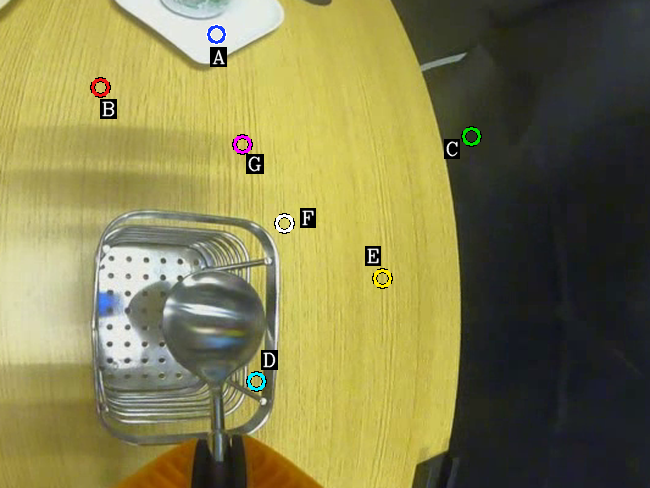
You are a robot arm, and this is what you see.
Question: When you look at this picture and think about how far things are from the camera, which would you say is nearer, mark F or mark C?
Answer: mark F

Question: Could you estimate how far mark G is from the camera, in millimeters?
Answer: 277 millimetres

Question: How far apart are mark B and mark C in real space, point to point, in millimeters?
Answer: 605 millimetres

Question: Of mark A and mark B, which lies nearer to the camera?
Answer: mark B

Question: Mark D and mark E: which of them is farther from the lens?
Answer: mark E

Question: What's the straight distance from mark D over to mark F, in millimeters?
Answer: 127 millimetres

